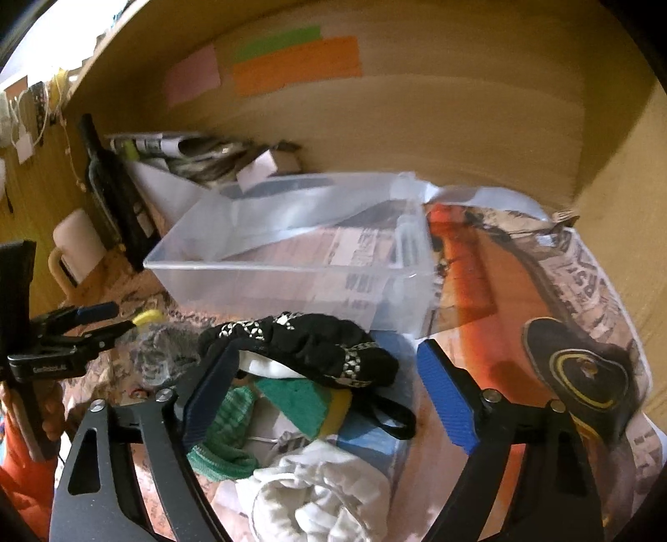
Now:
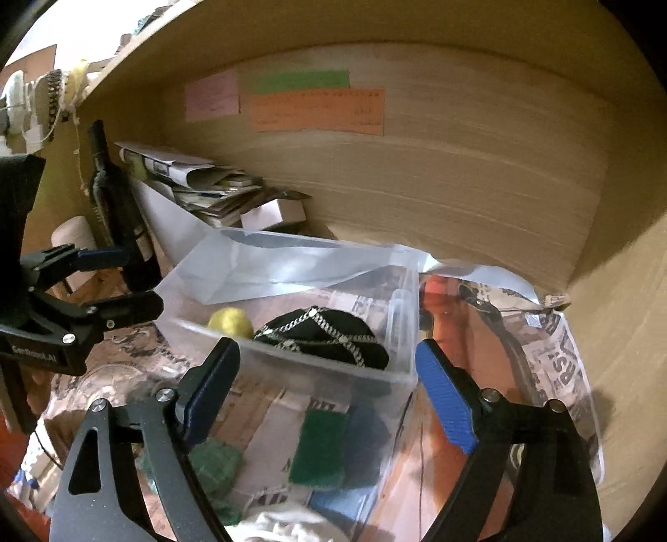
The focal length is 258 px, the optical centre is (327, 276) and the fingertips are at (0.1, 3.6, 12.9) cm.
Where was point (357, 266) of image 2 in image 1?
[358, 205]
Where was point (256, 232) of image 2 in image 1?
[252, 185]
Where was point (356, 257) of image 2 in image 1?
[356, 194]
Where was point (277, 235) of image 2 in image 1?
[273, 181]
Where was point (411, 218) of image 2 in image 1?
[404, 149]
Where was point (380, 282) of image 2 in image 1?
[383, 218]
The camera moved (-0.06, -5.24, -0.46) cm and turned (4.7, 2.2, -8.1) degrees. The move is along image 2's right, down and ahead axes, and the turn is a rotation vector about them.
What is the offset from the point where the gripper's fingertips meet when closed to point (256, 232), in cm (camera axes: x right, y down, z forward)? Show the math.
Same point in image 1: (252, 185)
Lens distortion: too large to triangulate
Depth ~ 31.4 cm
Right of the camera ~ -8.9 cm
Down from the camera ~ -5.6 cm
From the fingertips = (right, down, depth) - fingertips = (-8.9, -5.6, 31.4) - (0.1, 3.6, 12.9) = (-9.0, -9.2, 18.5) cm
If I closed now, would that point be between the fingertips? no
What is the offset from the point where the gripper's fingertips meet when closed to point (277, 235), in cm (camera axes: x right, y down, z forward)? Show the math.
Same point in image 1: (273, 181)
Lens distortion: too large to triangulate
Depth ~ 30.8 cm
Right of the camera = (x - centre x) * depth / focal length = (277 - 327) * 30.8 / 258 = -6.0 cm
Down from the camera = (y - centre y) * depth / focal length = (235 - 276) * 30.8 / 258 = -4.9 cm
From the fingertips = (right, down, depth) - fingertips = (-6.0, -4.9, 30.8) - (0.1, 3.6, 12.9) = (-6.1, -8.5, 17.9) cm
If I closed now, would that point be between the fingertips? no
